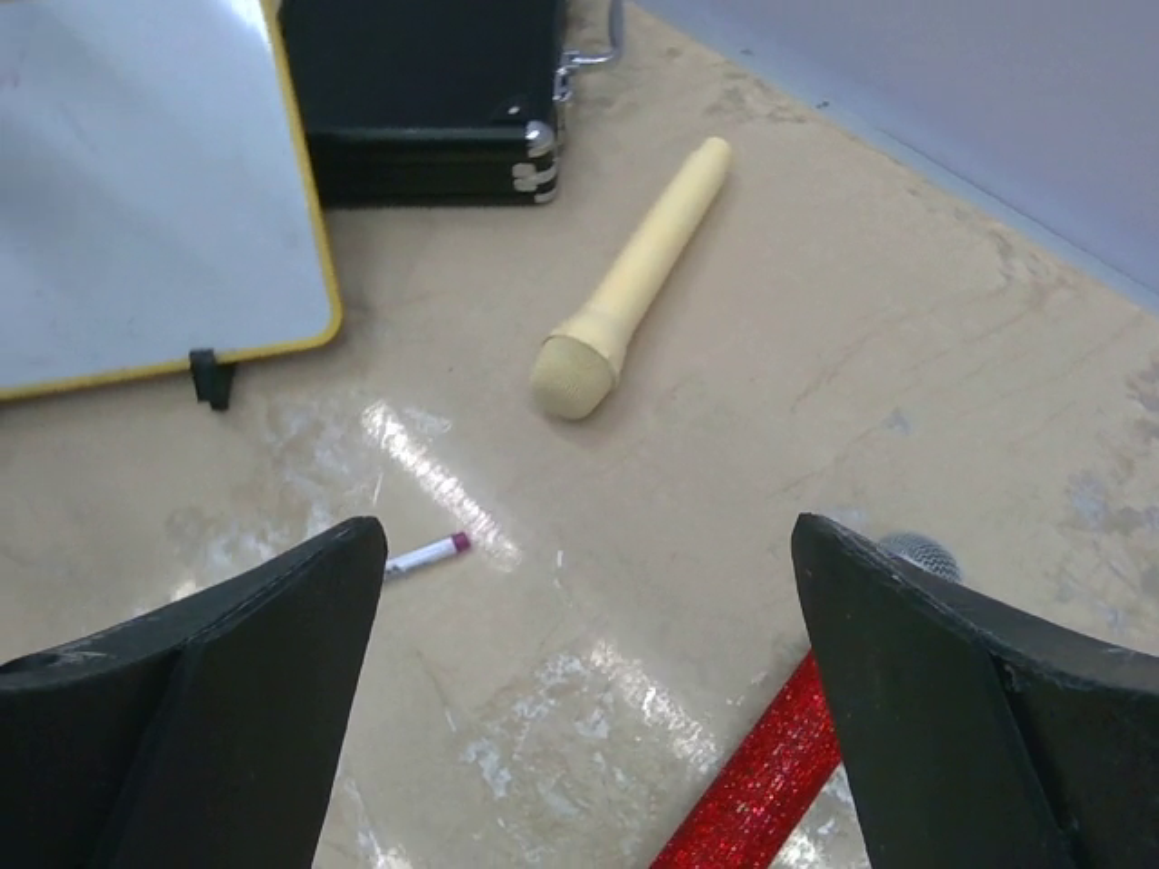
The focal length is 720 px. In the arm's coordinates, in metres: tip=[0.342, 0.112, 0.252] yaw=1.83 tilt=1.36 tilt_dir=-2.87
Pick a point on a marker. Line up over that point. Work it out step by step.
Marker: pixel (448, 547)
Going straight down, the gripper lands at: (602, 700)
Offset right in the picture ≈ -0.084 m
Offset up in the picture ≈ 0.078 m
Picture right, in the arm's axes = (cos(yaw), sin(yaw)) = (cos(1.83), sin(1.83)) = (-0.256, 0.967)
Picture up, in the arm's axes = (-sin(yaw), cos(yaw)) = (-0.967, -0.256)
Move = offset right · picture right + offset up · picture up = -0.084 · (-0.256, 0.967) + 0.078 · (-0.967, -0.256) = (-0.054, -0.101) m
New position = tip + move = (0.342, 0.112) + (-0.054, -0.101) = (0.288, 0.011) m
Length of the move = √((-0.054)² + (-0.101)²) = 0.115 m
Already lined up (within 0.02 m)? 0.115 ≥ 0.02, so no
